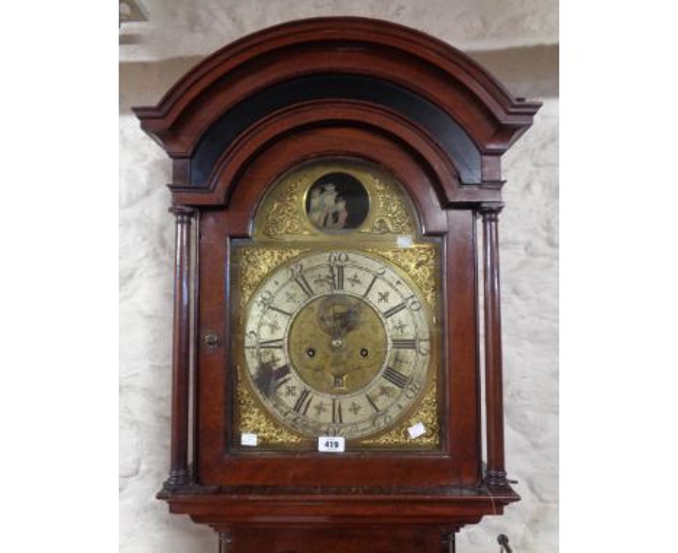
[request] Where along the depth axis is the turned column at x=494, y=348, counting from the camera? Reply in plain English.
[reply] From the lens, the turned column at x=494, y=348 is about 1.30 m away.
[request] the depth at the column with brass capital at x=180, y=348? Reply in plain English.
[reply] In this image, the depth of the column with brass capital at x=180, y=348 is roughly 1.31 m.
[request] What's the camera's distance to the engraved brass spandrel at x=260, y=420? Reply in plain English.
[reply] The engraved brass spandrel at x=260, y=420 appears at a camera distance of 1.31 m.
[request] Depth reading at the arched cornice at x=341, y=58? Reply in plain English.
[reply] The depth of the arched cornice at x=341, y=58 is 1.30 m.
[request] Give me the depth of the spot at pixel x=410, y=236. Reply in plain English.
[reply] Measured from the camera, the spot at pixel x=410, y=236 is 1.33 m away.
